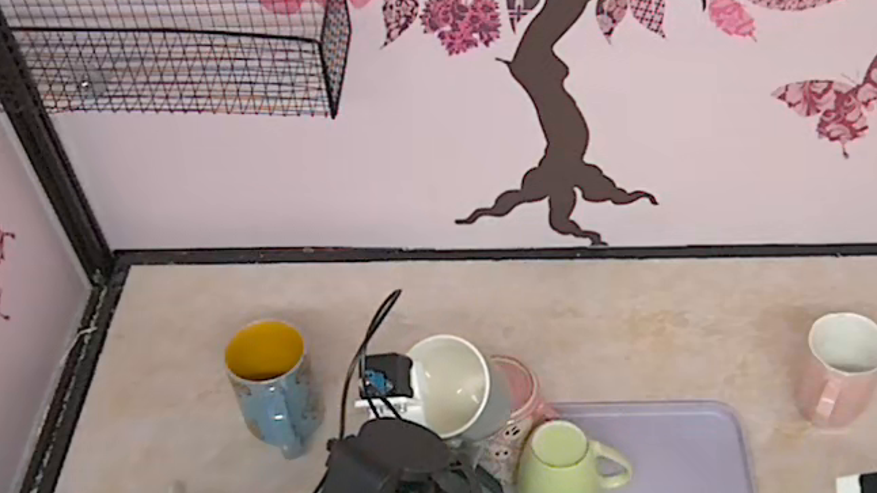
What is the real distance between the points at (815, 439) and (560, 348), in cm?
30.1
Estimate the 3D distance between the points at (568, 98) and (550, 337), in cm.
27.5
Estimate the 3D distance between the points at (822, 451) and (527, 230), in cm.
45.4
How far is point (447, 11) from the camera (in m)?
1.03
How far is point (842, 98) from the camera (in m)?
1.14
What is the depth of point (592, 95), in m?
1.12
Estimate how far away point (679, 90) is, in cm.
112.2
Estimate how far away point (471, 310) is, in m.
1.19
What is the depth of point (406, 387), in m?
0.67
